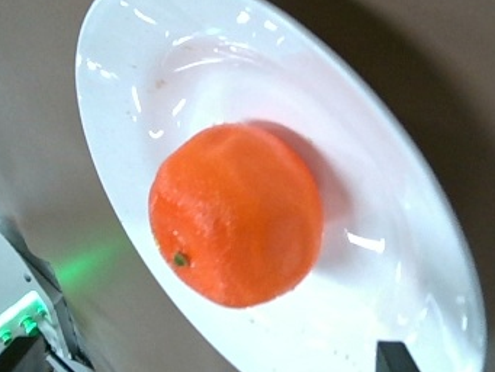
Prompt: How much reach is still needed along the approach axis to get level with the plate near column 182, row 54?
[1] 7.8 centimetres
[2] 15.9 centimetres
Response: [1]

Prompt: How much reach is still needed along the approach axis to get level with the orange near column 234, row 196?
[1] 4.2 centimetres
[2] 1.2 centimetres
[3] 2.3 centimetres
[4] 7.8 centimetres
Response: [1]

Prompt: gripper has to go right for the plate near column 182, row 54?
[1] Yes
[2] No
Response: [2]

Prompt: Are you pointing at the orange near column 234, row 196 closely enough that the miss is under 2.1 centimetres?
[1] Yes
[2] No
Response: [2]

